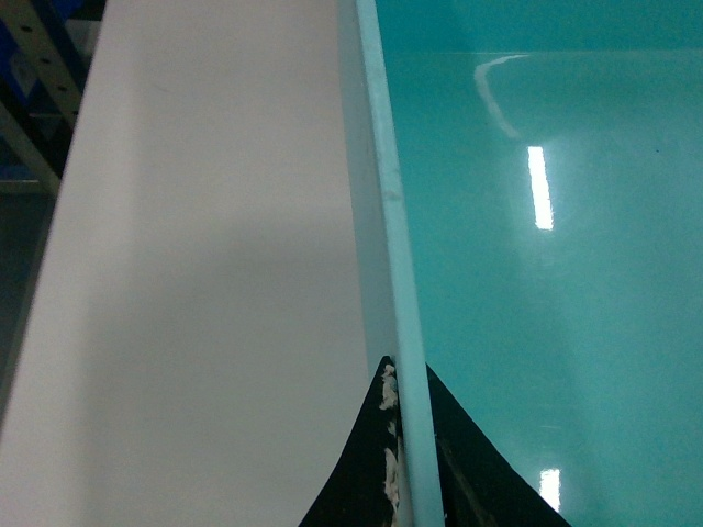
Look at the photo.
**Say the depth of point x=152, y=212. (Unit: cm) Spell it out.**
twenty-eight centimetres

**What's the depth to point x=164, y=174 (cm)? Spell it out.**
thirty centimetres

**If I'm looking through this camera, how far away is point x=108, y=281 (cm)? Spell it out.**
twenty-six centimetres

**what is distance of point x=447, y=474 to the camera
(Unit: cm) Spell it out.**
seven centimetres

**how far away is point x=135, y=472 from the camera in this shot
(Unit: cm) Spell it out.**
twenty-two centimetres

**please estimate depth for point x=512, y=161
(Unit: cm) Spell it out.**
nineteen centimetres

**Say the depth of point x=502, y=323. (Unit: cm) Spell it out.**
seventeen centimetres

